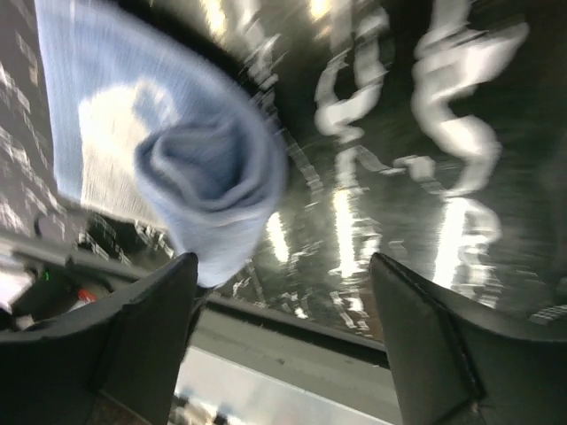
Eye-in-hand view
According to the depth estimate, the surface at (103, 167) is 20 centimetres from the camera.
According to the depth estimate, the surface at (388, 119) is 13 centimetres from the camera.
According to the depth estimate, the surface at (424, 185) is 15 centimetres from the camera.
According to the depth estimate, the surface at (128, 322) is 8 centimetres from the camera.
